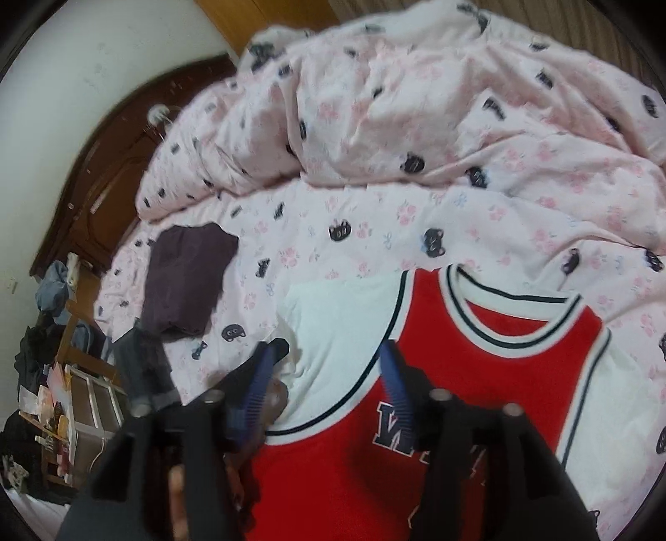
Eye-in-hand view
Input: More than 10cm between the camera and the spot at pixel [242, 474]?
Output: yes
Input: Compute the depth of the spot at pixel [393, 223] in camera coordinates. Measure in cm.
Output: 29.3cm
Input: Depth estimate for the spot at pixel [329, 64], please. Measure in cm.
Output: 26.6cm
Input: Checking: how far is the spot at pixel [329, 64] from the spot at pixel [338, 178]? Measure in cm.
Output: 17.7cm
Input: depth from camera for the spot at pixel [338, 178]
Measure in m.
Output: 0.344m
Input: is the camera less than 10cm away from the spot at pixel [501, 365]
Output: no
